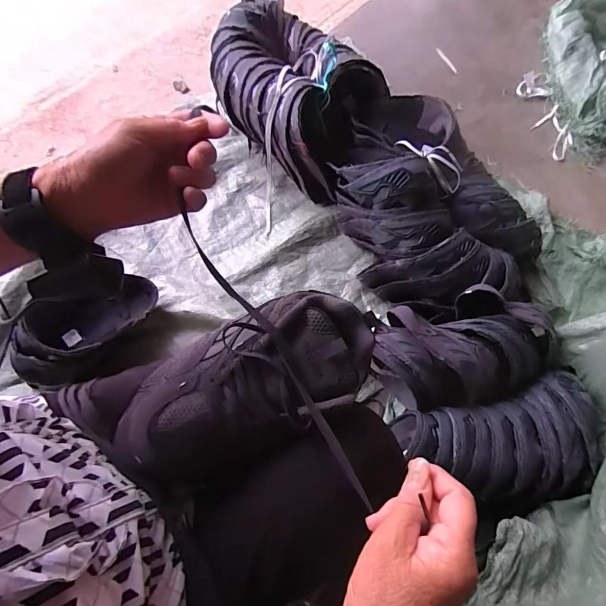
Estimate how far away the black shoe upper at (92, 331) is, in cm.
73.1
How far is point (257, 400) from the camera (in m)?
0.33
